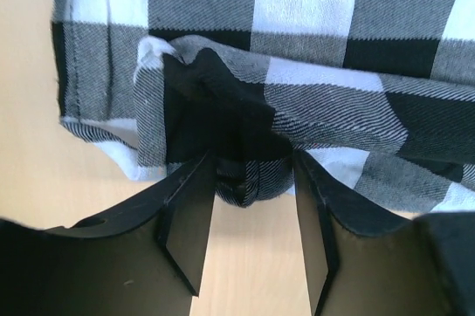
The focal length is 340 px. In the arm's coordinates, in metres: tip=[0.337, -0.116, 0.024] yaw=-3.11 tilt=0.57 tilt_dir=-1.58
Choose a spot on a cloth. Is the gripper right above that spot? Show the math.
Cloth: pixel (368, 38)
Where the gripper would land: (254, 157)
Gap right in the picture ≈ 0.047 m
Gap up in the picture ≈ 0.051 m
Picture right, in the arm's axes = (cos(yaw), sin(yaw)) = (cos(-3.11), sin(-3.11)) = (-1.000, -0.032)
Picture up, in the arm's axes = (-sin(yaw), cos(yaw)) = (0.032, -1.000)
Move = gap right × picture right + gap up × picture up = 0.047 × (-1.000, -0.032) + 0.051 × (0.032, -1.000) = (-0.045, -0.053) m
Goal = tip + move = (0.337, -0.116) + (-0.045, -0.053) = (0.292, -0.169) m
Length of the move = √((-0.045)² + (-0.053)²) = 0.070 m
Lined up (within 0.02 m)? 0.070 ≥ 0.02, so no
